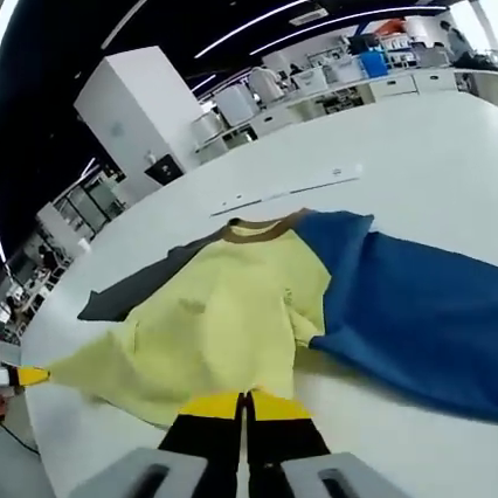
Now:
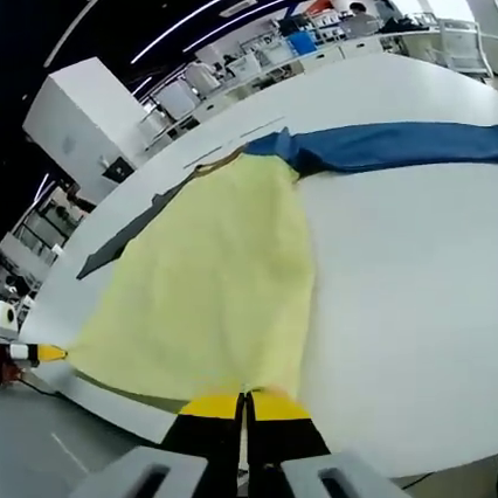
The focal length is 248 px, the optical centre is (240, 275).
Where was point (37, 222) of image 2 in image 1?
[81, 198]
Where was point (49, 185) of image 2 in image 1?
[96, 165]
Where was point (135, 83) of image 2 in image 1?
[197, 78]
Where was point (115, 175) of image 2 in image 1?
[159, 174]
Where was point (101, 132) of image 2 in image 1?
[152, 125]
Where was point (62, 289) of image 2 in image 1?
[68, 310]
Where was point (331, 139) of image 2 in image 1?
[435, 285]
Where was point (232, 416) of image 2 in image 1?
on the gripper
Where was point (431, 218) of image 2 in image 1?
out of view
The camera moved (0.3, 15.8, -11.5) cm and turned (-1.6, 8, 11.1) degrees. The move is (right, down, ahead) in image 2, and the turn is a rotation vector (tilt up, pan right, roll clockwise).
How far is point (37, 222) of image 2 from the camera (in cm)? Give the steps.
In image 1: (81, 198)
Lens distortion: too large to triangulate
Depth by eye ≈ 429.7 cm
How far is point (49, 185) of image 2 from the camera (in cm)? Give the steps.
In image 1: (96, 165)
Lens distortion: too large to triangulate
Depth by eye ≈ 403.6 cm
